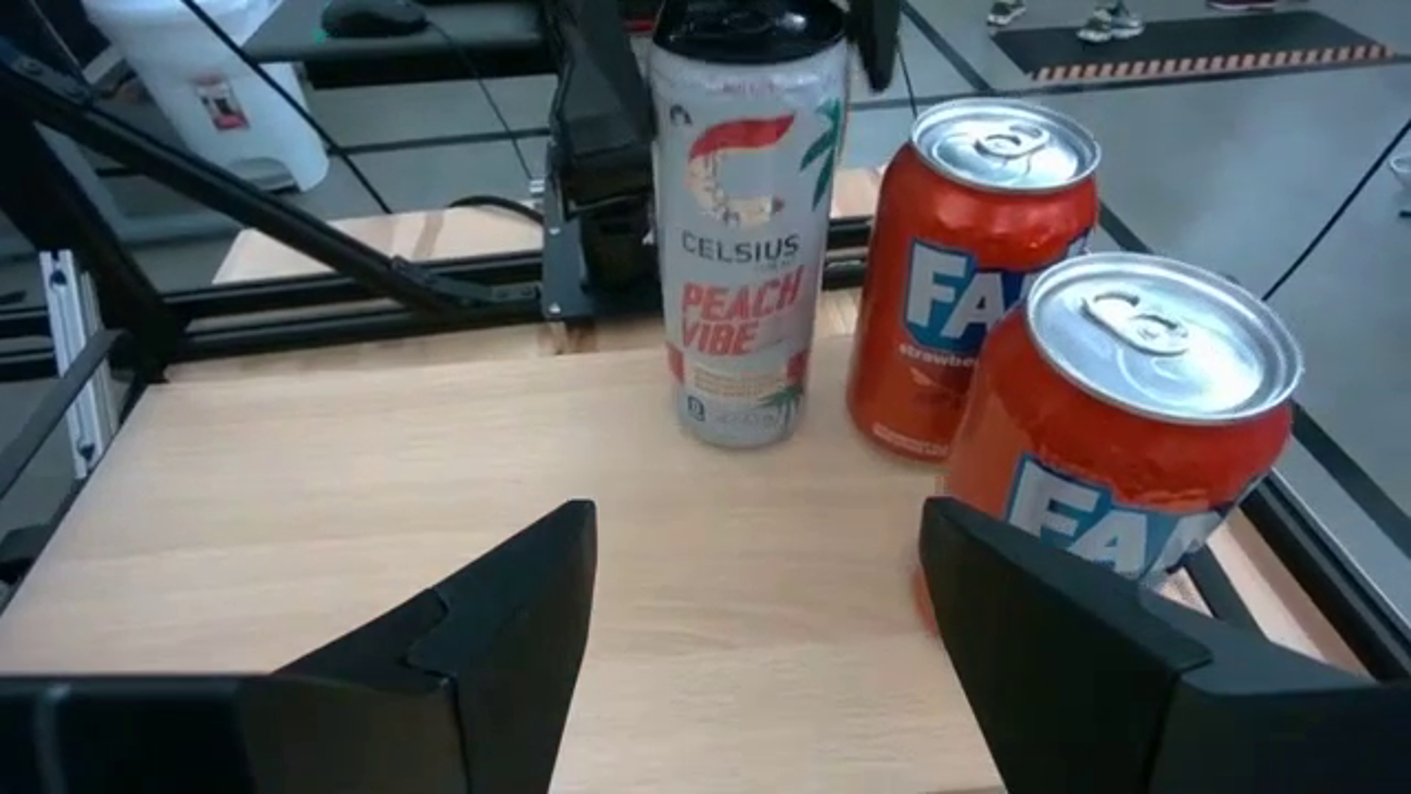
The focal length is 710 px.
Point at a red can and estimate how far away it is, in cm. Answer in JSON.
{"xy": [986, 206], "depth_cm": 20.6}
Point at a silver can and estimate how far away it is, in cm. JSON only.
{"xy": [746, 153], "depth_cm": 19.8}
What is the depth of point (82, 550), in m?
0.272
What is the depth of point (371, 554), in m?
0.268
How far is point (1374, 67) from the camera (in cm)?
279.3
